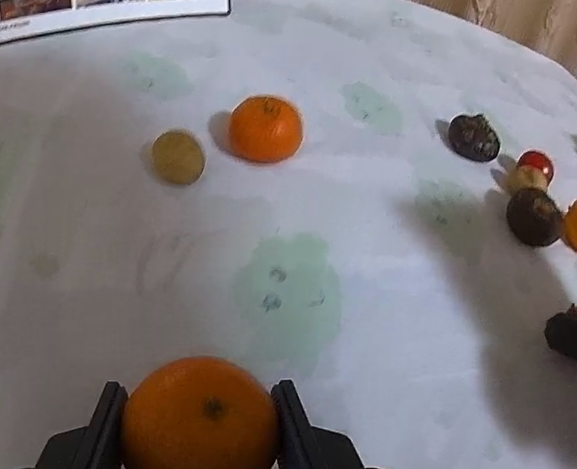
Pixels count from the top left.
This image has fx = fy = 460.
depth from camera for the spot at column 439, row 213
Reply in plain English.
The image puts the spot at column 439, row 213 at a depth of 25.6 cm.
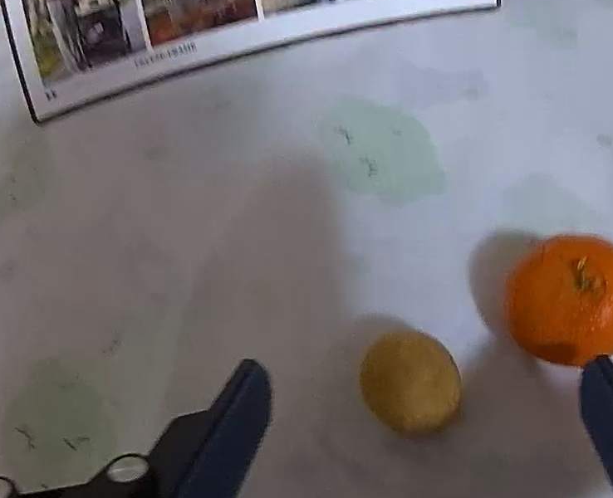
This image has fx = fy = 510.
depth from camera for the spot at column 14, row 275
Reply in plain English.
The image puts the spot at column 14, row 275 at a depth of 19.3 cm.
